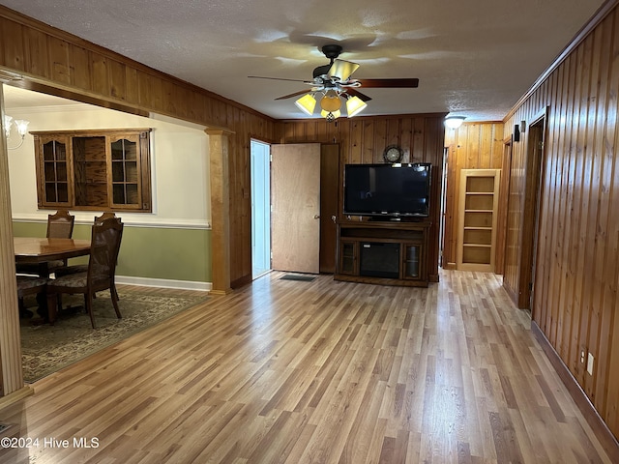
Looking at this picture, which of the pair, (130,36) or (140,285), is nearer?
(130,36)

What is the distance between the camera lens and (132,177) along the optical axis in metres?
5.50

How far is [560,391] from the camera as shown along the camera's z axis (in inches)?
105

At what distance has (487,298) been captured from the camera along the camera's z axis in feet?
16.4

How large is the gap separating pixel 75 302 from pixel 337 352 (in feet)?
10.7

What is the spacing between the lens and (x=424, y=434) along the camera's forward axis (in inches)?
86.7

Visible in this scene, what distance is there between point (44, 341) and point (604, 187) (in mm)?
4336

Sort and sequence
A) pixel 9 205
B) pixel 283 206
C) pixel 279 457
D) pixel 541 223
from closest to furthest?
pixel 279 457 → pixel 9 205 → pixel 541 223 → pixel 283 206

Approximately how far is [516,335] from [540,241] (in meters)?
0.91

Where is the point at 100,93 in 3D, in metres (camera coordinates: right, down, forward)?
(-1.60, -1.06, 3.07)

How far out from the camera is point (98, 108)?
18.0 ft

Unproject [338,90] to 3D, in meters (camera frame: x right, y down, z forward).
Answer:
(0.24, -1.15, 3.25)

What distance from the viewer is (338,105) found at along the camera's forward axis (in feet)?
10.4

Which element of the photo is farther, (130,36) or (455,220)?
(455,220)

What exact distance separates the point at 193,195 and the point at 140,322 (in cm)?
185

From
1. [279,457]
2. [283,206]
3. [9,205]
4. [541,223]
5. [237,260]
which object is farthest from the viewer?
[283,206]

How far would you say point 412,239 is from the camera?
5.64m

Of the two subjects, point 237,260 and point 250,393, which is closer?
point 250,393

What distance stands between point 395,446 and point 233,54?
2953 mm

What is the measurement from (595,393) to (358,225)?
148 inches

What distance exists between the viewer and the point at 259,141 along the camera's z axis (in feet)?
19.6

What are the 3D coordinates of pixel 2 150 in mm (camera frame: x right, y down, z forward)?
(-1838, -489, 2402)

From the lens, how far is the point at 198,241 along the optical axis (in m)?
5.26
